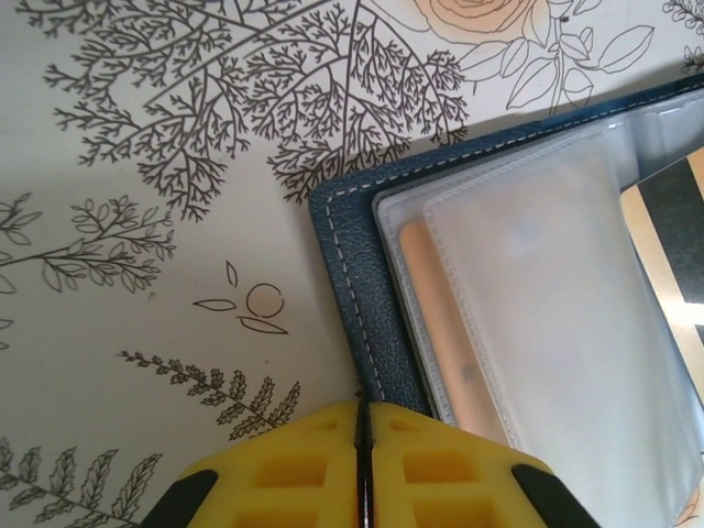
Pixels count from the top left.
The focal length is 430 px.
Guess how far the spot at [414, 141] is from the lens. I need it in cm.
9.5 centimetres
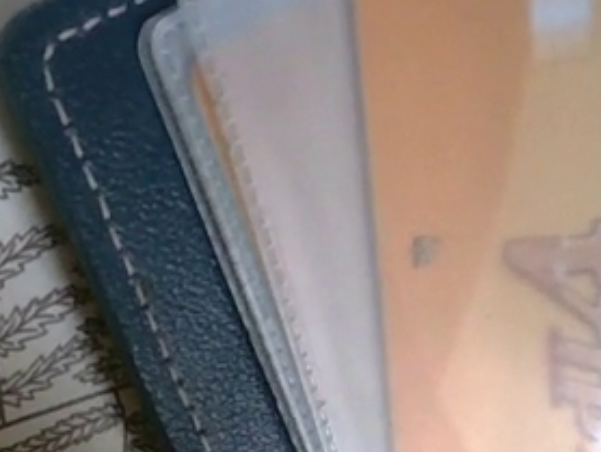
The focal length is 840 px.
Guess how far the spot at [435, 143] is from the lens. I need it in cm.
9.4 centimetres
